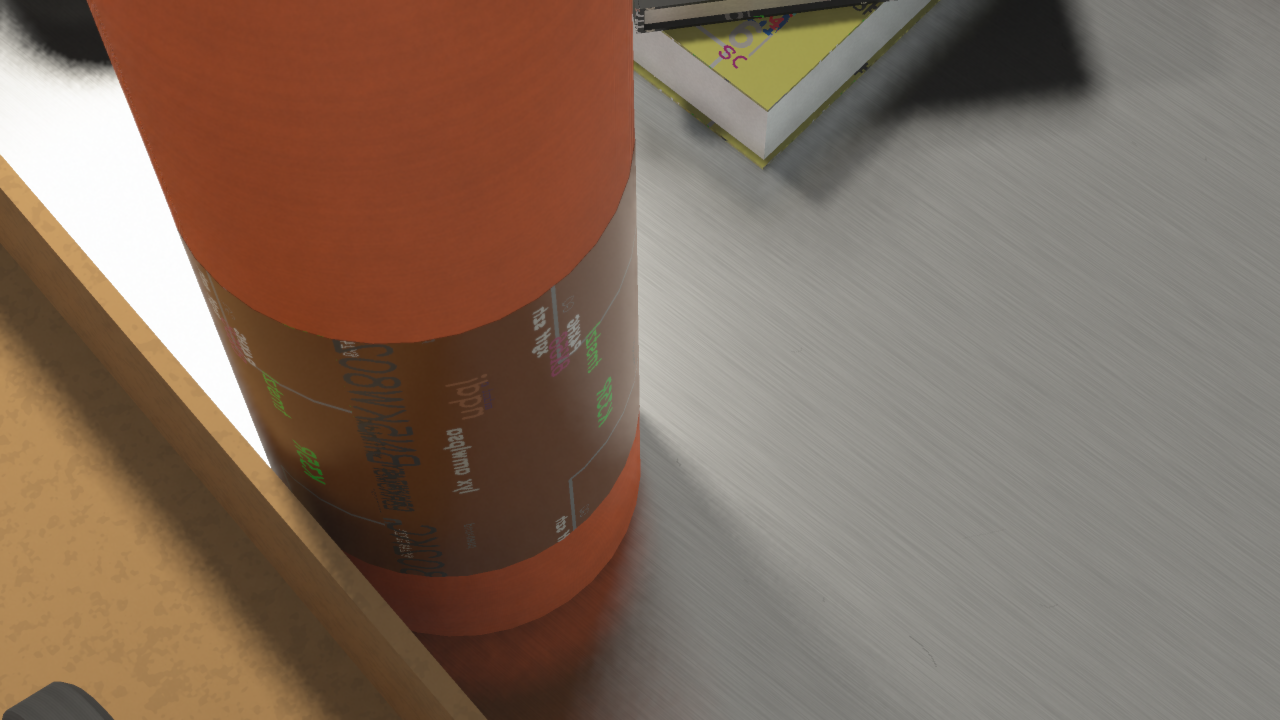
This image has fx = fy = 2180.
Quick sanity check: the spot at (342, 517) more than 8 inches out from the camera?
Yes
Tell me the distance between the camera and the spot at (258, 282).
14.7 inches
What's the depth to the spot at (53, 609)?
20.6 inches
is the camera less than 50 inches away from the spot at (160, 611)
Yes
